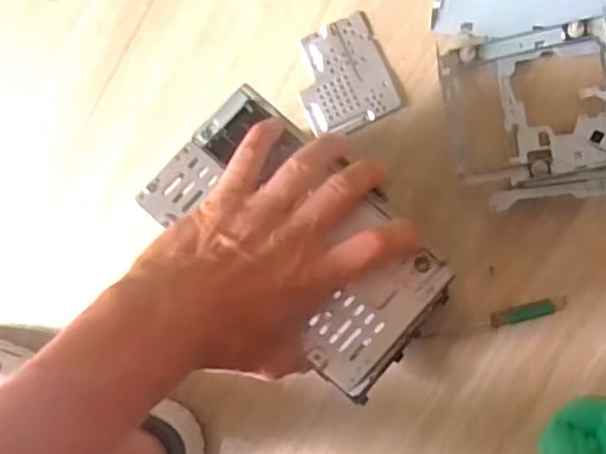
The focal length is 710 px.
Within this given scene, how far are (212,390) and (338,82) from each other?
29.4cm

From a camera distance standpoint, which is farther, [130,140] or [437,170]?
[130,140]

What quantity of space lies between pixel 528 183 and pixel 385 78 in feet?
0.489

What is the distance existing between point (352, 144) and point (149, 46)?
202 millimetres

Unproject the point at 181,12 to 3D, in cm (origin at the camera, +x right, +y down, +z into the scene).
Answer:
(-10.4, -18.6, 64.3)

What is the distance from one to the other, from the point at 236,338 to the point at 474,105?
12.28 inches

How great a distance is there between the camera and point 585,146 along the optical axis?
0.538m

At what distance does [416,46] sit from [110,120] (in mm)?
285

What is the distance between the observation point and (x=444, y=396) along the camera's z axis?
59.9 centimetres

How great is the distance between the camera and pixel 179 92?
64.8cm

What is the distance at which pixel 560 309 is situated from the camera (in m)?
0.569

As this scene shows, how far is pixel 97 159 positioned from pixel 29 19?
13.8 cm

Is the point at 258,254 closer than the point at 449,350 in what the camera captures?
Yes

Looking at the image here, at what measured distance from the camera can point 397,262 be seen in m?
0.421

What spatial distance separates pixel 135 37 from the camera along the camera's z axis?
65.5cm

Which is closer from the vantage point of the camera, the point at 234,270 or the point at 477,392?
the point at 234,270

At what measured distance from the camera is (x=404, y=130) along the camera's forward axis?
599 millimetres

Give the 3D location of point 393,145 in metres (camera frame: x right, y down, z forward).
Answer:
(0.076, -0.069, 0.601)

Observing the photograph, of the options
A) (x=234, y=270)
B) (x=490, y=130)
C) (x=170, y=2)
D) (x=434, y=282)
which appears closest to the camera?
(x=234, y=270)

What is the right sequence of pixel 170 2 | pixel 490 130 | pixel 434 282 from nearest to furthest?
pixel 434 282, pixel 490 130, pixel 170 2

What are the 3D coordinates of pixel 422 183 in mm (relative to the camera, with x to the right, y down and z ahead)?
(102, -37, 603)

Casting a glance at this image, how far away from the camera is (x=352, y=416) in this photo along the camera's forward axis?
62.0 centimetres

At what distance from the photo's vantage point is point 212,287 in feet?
1.191
